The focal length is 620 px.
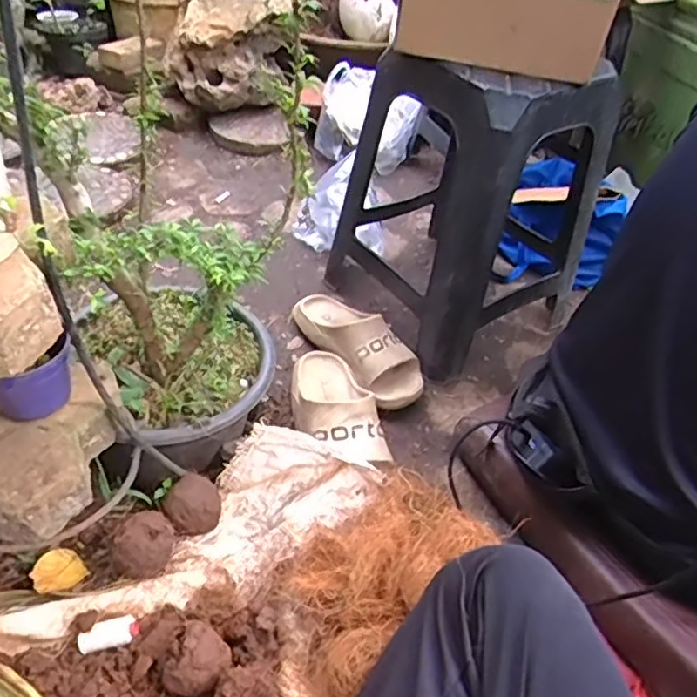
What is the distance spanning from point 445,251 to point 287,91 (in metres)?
0.939

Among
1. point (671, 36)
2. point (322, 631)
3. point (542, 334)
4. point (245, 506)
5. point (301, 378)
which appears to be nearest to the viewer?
point (322, 631)

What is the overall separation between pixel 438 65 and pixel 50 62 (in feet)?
5.734

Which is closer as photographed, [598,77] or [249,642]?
[249,642]

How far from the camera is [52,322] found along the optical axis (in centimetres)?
50.8

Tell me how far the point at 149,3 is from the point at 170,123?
0.483 meters

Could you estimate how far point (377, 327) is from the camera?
1.006 metres

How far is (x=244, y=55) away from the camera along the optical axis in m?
1.621

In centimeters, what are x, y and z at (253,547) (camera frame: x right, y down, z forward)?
(-11.1, 23.2, 72.8)

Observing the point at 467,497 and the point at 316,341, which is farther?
the point at 316,341

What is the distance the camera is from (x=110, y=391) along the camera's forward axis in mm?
695

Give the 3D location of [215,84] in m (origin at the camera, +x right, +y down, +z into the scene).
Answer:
(-0.348, -0.691, 1.636)

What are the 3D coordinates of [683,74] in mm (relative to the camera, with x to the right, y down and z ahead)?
(685, -561, 1276)

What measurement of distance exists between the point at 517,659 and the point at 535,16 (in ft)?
2.378

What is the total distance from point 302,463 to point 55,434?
0.919ft

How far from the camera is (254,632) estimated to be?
0.628 m

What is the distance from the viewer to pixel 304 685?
0.598 meters

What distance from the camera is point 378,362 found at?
986 millimetres

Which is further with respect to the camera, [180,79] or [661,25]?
[180,79]

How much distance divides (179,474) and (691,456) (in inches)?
21.84

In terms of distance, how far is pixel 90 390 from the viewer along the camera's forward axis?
0.674m

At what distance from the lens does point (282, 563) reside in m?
0.701

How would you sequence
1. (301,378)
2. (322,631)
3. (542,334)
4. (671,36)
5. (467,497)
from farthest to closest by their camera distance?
1. (671,36)
2. (542,334)
3. (301,378)
4. (467,497)
5. (322,631)
